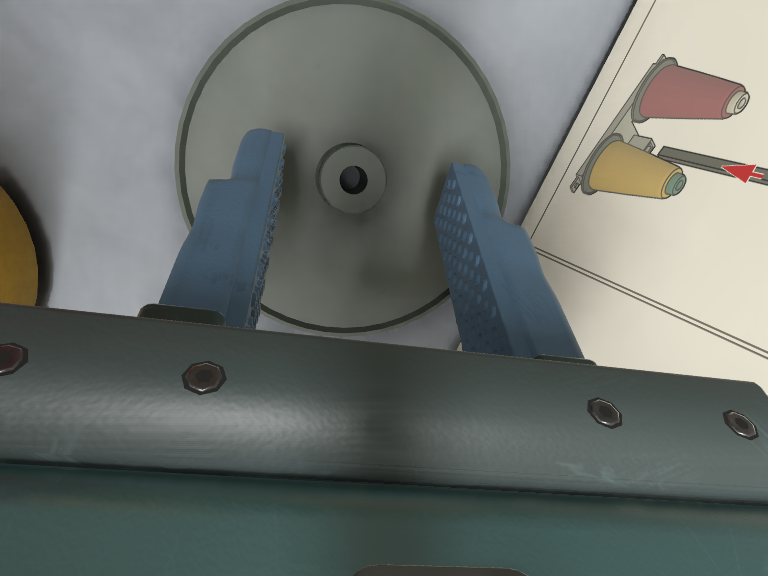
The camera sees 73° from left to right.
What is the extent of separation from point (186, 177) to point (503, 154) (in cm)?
11.0

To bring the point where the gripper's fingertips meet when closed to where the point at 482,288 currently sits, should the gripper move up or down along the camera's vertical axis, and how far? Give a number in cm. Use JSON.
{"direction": "down", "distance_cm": 3.2}

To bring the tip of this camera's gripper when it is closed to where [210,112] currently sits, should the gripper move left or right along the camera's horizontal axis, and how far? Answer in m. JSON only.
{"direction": "left", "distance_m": 0.051}

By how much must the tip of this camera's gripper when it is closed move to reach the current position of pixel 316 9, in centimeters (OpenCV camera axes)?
(-1.6, -5.8, 1.7)

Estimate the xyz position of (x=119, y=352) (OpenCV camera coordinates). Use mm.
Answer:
(-30, 7, 59)

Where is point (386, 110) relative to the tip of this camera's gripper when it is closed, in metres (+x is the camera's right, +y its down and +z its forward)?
(0.007, -0.029, 0.028)

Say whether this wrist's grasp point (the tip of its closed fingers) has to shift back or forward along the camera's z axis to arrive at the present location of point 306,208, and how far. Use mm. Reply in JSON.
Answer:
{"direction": "forward", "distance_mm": 32}

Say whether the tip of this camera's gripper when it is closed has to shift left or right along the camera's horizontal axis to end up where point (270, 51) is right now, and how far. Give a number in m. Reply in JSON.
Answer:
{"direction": "left", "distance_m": 0.031}

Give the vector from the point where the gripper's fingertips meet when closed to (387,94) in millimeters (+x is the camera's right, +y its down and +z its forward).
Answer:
(7, -34, 27)

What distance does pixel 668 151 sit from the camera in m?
0.168

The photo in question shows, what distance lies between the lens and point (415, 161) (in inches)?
7.22

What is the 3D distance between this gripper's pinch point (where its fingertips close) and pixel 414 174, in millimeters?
40

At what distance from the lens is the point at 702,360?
14.9 centimetres

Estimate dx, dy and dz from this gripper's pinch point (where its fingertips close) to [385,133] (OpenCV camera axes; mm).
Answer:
(6, -22, 30)

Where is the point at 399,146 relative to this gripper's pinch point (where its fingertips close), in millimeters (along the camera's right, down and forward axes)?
(11, -18, 32)

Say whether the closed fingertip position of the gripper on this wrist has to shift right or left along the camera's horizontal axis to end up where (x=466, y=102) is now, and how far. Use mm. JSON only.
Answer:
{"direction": "right", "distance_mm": 34}

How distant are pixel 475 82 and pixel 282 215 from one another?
8.1cm

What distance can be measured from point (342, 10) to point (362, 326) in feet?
0.354

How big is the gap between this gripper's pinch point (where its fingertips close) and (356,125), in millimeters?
37

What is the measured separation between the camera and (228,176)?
0.175 meters
